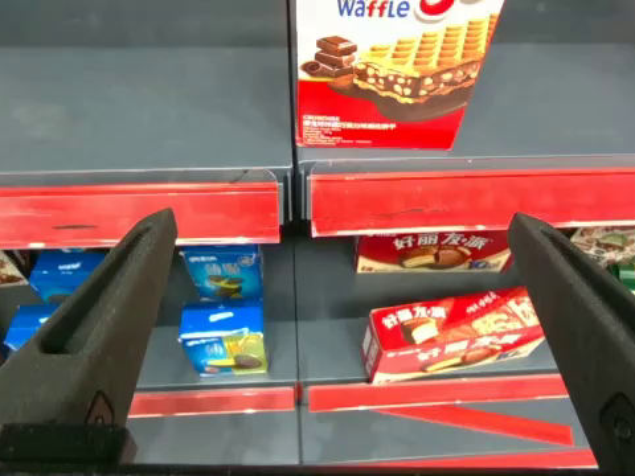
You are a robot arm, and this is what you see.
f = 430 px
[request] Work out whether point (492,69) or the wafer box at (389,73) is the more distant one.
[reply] I'd go with point (492,69).
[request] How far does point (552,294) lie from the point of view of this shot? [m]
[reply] It's about 0.103 m away.
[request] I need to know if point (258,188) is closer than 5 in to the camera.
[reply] No.
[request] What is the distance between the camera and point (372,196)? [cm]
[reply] Depth: 26.7 cm.
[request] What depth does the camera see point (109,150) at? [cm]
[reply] Roughly 26.9 cm.
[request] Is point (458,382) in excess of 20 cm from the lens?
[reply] Yes.
